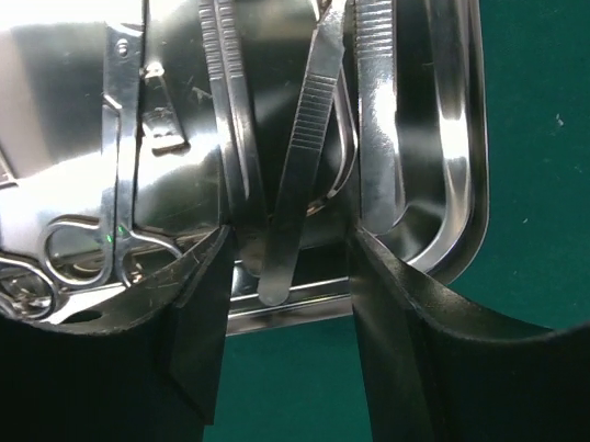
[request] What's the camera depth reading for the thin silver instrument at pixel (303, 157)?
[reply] 5 inches
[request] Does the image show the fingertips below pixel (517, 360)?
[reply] no
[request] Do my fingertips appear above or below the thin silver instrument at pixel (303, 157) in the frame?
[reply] below
